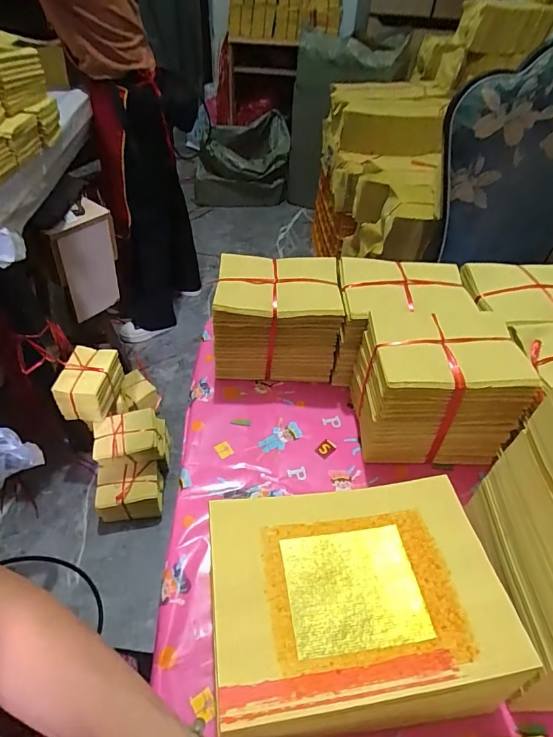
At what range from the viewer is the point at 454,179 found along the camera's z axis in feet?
3.54

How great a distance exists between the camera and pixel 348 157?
1.56 m

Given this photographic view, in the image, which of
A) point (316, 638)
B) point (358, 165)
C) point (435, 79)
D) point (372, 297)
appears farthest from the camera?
point (435, 79)

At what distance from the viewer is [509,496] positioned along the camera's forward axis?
390mm

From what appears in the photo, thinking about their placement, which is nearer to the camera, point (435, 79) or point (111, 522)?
point (111, 522)

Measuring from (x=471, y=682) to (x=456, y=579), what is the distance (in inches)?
2.75

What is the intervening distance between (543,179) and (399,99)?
0.86 meters

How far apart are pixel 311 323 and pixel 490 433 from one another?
9.43 inches

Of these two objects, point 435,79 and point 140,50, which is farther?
point 435,79

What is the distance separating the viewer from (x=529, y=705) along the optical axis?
365 millimetres

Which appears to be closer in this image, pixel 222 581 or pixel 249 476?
pixel 222 581

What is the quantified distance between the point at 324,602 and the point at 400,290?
372 mm

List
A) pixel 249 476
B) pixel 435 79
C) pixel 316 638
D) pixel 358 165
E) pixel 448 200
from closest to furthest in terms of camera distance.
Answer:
pixel 316 638
pixel 249 476
pixel 448 200
pixel 358 165
pixel 435 79

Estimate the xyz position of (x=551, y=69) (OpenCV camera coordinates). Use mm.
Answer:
(588, -638, 915)

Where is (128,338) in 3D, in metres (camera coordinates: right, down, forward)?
(-0.585, -0.118, 1.690)

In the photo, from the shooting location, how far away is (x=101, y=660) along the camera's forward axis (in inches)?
11.66

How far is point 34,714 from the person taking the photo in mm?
279

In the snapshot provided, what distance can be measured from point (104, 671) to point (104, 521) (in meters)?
1.01

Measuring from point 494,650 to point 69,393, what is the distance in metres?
1.03

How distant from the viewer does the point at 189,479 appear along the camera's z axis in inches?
19.45

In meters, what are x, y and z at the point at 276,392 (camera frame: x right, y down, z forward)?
(0.000, 0.033, 0.593)

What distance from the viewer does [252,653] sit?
0.31m

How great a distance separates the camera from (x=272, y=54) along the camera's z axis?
2142 mm
